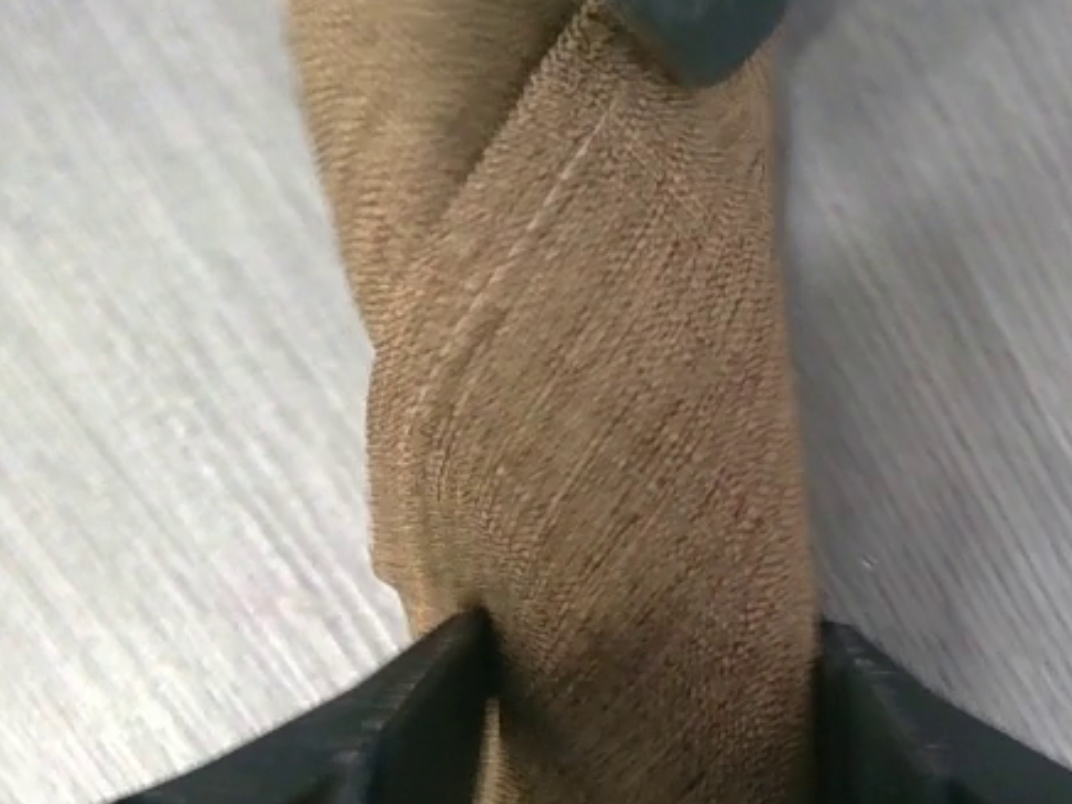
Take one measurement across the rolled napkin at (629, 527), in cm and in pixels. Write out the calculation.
Physical size ≈ 6.6 cm
Endpoints: (374, 559), (805, 506)
Apparent size = √((805 − 374)² + (559 − 506)²) = 434 px
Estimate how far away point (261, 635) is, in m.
0.164
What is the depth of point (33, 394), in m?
0.157
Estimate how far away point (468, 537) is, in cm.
13.1
